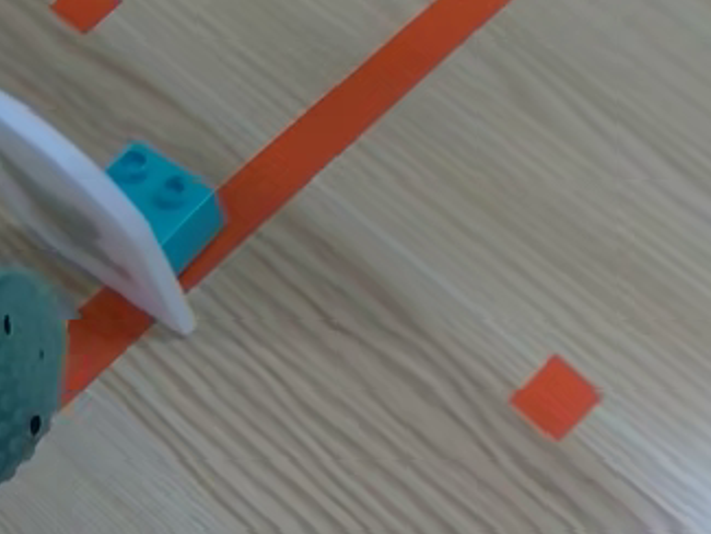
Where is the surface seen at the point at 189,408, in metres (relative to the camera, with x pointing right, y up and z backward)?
(-0.047, -0.041, -0.256)

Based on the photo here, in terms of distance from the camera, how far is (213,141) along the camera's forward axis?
0.292m

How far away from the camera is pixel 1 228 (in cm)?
28.7

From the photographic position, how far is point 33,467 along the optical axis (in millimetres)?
254

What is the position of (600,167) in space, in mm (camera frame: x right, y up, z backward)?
(80, 33, -272)

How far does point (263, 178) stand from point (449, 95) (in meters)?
0.068

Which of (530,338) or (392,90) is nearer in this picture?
(530,338)

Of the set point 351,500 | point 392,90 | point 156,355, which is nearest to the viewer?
point 351,500

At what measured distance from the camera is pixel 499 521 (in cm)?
23.2

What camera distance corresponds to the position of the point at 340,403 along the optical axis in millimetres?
251

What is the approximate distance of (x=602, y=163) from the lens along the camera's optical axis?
273mm

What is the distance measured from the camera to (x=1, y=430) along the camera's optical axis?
0.352 ft

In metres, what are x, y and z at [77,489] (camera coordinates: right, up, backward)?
(-0.076, -0.062, -0.250)

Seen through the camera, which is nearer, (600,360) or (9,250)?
(600,360)

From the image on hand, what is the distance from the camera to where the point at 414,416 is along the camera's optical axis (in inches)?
9.72

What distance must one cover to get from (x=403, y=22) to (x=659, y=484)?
0.178m

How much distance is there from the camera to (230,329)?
0.867 ft

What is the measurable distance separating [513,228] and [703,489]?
0.097 metres

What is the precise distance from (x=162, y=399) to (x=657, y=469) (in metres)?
0.143

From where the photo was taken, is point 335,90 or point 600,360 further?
point 335,90

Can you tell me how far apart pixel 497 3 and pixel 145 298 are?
15.8cm

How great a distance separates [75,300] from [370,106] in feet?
0.364

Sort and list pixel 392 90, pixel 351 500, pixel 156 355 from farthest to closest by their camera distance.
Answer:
pixel 392 90 > pixel 156 355 > pixel 351 500
